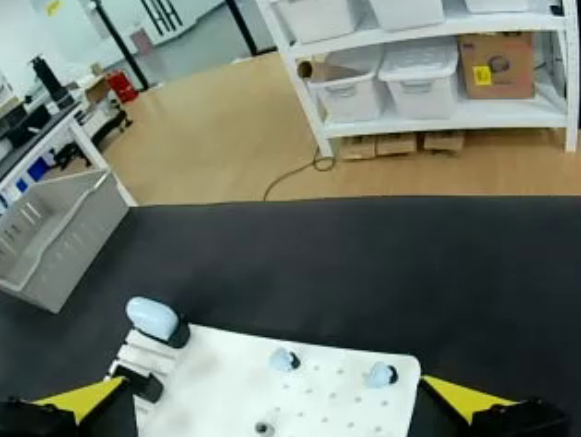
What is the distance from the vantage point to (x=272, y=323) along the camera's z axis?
34.5 centimetres

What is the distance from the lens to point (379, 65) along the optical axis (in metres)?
1.547

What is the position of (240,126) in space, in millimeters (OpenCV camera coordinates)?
(-329, -618, 2544)

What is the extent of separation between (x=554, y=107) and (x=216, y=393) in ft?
5.458

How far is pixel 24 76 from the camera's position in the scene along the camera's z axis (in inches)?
150.84

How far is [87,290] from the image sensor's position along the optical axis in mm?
494

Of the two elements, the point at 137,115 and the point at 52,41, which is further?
the point at 52,41

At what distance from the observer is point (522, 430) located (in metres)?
0.058

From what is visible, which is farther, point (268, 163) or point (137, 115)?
point (137, 115)

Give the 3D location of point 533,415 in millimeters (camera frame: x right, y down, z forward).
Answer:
(51, 40, 62)

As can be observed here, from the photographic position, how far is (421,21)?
120.7cm

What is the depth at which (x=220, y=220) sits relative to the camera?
0.490 meters

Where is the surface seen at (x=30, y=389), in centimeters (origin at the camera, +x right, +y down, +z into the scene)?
(-34.0, 21.7, 38.9)

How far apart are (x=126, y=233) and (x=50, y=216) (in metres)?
0.335

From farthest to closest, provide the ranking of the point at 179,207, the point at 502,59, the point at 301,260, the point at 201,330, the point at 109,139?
the point at 109,139 → the point at 502,59 → the point at 179,207 → the point at 301,260 → the point at 201,330

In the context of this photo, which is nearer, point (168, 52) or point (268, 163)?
point (268, 163)

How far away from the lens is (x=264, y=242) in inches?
16.91

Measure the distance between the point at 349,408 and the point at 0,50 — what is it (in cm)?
533.9

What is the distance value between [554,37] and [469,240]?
5.823 ft

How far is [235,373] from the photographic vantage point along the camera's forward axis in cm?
30.9

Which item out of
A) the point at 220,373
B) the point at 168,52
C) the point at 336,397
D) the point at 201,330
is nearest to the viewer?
the point at 336,397

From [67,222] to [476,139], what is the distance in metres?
1.633

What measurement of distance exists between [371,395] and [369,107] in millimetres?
1539
